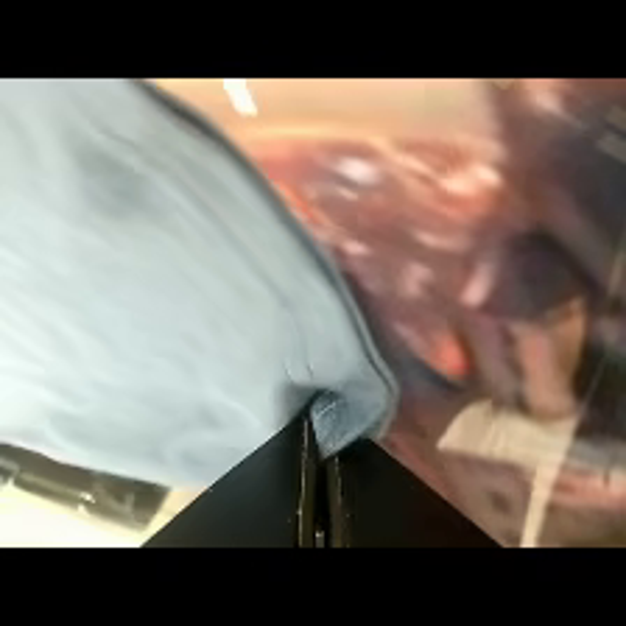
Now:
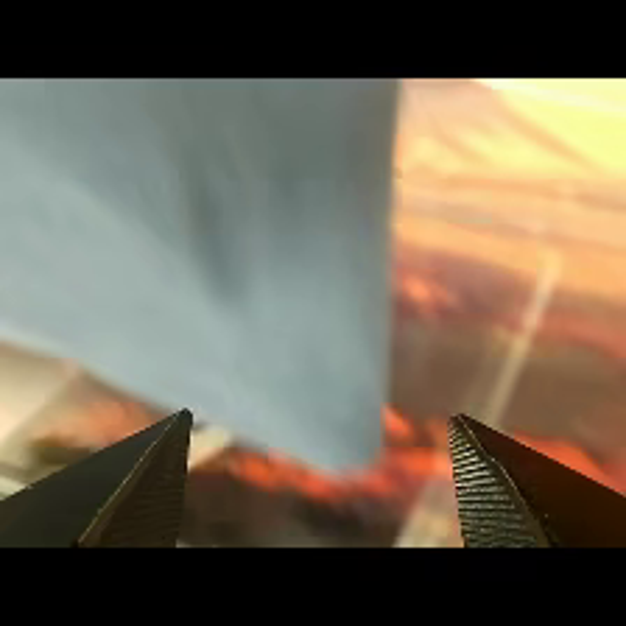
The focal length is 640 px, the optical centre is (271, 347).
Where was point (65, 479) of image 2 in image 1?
on the gripper
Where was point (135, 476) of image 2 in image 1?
on the gripper
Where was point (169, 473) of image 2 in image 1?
on the gripper
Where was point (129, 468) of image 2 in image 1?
on the gripper
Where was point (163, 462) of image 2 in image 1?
on the gripper
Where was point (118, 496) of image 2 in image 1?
on the gripper
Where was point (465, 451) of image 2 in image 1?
on the gripper
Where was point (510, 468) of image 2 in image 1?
on the gripper
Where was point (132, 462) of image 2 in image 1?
on the gripper
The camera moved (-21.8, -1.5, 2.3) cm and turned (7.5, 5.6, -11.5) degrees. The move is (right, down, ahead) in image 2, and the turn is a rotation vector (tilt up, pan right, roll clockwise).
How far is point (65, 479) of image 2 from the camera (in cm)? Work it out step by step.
Match in image 1: it moves with the camera, so can't triangulate
Estimated depth ≈ 12.1 cm
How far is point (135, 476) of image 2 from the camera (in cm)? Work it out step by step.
Match in image 1: it moves with the camera, so can't triangulate
Estimated depth ≈ 13.0 cm
